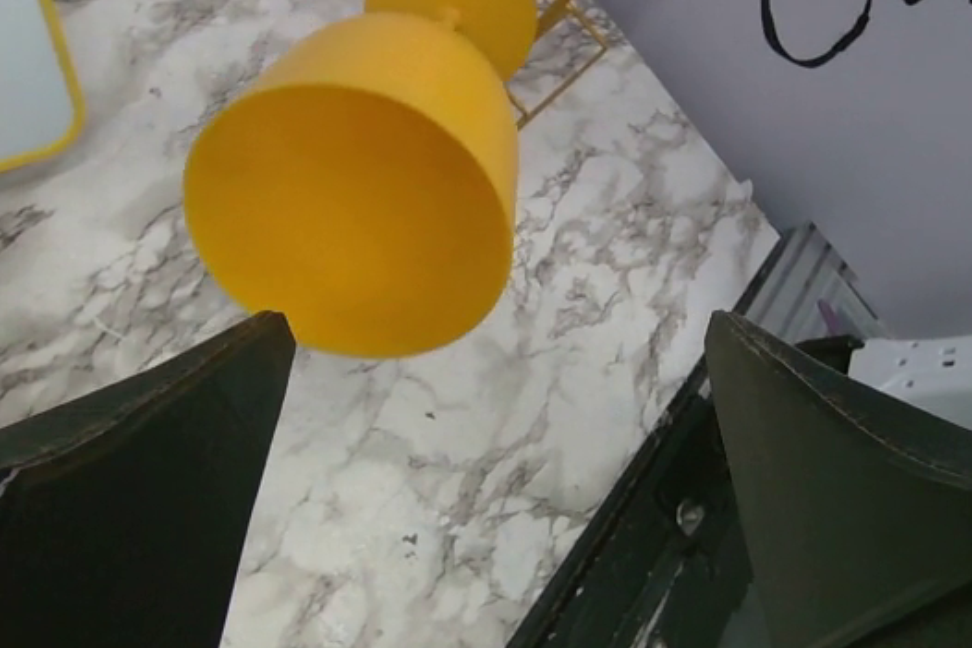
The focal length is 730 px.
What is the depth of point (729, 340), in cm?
13.3
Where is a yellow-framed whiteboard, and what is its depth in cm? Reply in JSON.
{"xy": [10, 108], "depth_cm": 36.5}
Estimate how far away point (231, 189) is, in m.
0.179
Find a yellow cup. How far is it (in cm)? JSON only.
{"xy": [350, 191], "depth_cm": 18.4}
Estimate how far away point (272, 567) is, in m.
0.401
